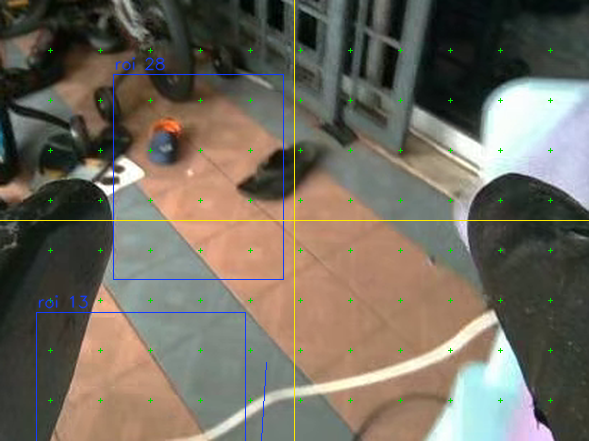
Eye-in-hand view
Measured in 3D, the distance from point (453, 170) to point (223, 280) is 59 cm.
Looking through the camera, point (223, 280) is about 111 cm away.
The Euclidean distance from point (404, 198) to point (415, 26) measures 36 cm.
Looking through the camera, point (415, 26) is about 116 cm away.
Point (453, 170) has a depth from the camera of 133 cm.
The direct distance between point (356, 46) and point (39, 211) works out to 131 cm.
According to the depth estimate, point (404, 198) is 127 cm from the camera.
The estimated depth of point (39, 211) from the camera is 8 cm.
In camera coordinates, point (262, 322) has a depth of 105 cm.
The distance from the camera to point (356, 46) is 131 cm.
